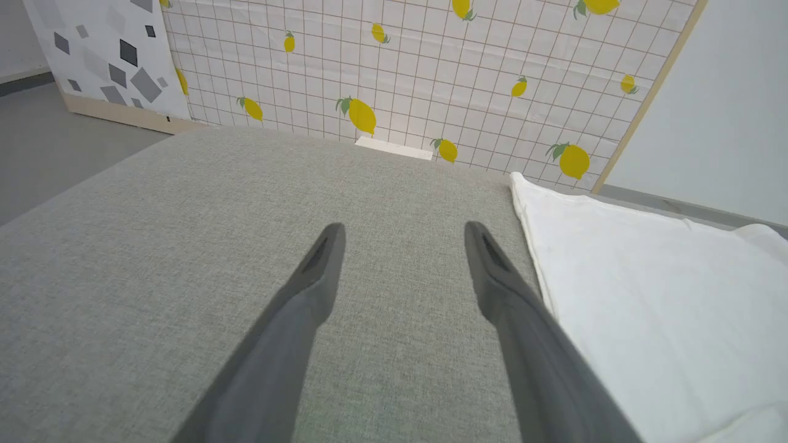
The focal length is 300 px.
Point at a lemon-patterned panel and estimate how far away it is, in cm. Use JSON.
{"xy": [431, 74], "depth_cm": 76.5}
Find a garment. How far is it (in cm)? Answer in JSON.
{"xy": [646, 289], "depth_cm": 22.1}
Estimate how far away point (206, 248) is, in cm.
21.1
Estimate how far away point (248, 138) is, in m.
0.37
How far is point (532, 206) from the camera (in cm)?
29.8
